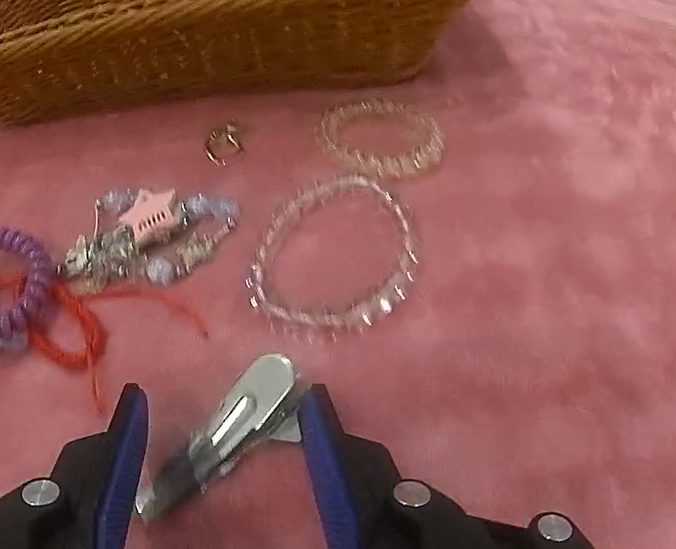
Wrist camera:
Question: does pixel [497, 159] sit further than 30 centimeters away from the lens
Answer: no

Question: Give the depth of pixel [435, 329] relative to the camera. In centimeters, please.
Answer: 14.1 centimeters

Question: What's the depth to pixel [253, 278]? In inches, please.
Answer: 6.0 inches

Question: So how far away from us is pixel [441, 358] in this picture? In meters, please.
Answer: 0.135 meters

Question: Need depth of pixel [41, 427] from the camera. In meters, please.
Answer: 0.122 meters

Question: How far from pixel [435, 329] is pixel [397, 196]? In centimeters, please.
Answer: 5.4 centimeters

